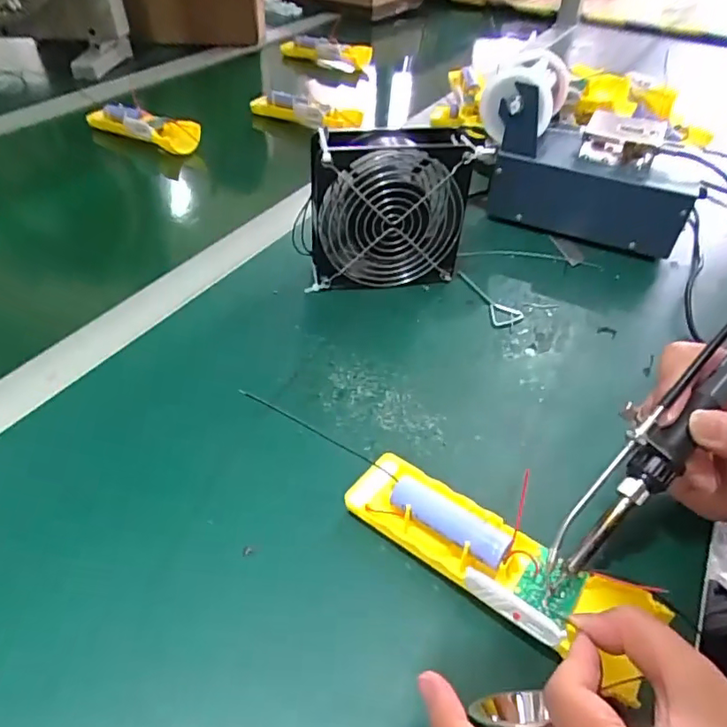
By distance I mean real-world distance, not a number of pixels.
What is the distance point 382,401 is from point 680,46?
3.592ft

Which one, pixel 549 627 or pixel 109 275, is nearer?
pixel 549 627

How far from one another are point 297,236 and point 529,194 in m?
0.23

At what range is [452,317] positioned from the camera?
454mm

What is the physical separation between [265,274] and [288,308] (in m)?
0.04

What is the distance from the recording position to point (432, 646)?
273mm

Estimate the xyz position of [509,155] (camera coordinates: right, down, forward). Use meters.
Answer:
(0.136, -0.193, 0.514)

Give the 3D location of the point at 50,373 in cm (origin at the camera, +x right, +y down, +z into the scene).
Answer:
(-21.7, 0.7, 38.5)

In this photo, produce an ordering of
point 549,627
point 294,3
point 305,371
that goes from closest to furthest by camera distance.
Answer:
point 549,627 → point 305,371 → point 294,3

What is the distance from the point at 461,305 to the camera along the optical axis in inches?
18.39

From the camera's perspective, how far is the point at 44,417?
35.5 centimetres

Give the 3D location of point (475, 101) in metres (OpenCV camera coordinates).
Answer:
(0.131, -0.307, 0.650)

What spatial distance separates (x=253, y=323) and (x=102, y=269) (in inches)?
39.31

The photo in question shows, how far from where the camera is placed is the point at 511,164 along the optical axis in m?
0.52

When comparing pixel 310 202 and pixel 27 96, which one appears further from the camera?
pixel 27 96

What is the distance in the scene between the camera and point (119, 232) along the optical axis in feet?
3.96

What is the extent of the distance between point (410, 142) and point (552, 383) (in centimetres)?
20.3

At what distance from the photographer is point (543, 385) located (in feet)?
1.32

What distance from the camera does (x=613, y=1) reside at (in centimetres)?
120.6

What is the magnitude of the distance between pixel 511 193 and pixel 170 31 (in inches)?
32.87

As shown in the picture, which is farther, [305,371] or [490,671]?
[305,371]

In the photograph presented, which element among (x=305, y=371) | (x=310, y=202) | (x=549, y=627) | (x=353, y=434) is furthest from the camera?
(x=310, y=202)

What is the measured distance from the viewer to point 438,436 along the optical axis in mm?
366
